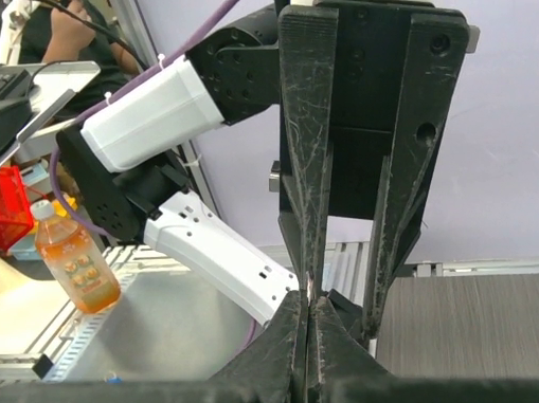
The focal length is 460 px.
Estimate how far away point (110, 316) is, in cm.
77.9
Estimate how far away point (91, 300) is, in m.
0.765
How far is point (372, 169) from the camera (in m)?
0.211
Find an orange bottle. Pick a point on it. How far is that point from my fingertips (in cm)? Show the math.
Where the fingertips would meet: at (308, 306), depth ~ 14.9 cm
Orange bottle: at (66, 244), depth ~ 71.0 cm
Ahead = object depth - fingertip depth = 71.0 - 14.9 = 56.1 cm
Right of the fingertips ~ -38.9 cm
Down from the fingertips ~ -2.8 cm
Total distance = sqrt(ahead**2 + right**2 + down**2) = sqrt(56.1**2 + (-38.9)**2 + (-2.8)**2) = 68.3 cm
